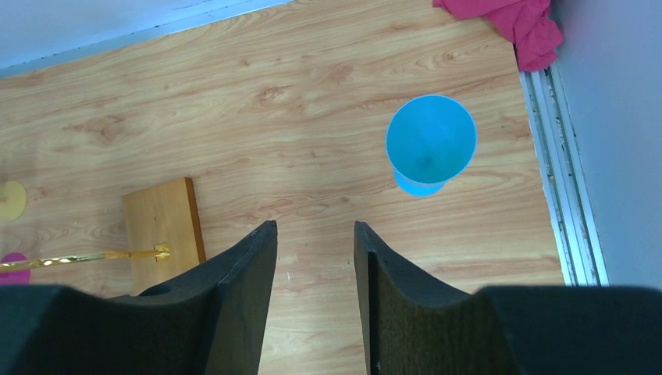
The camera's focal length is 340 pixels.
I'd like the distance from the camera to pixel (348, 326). about 46.2 cm
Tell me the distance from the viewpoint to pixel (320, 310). about 47.2 cm
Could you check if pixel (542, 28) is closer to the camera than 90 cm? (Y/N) Y
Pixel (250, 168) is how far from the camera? about 52.2 cm
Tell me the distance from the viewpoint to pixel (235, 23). about 56.0 cm
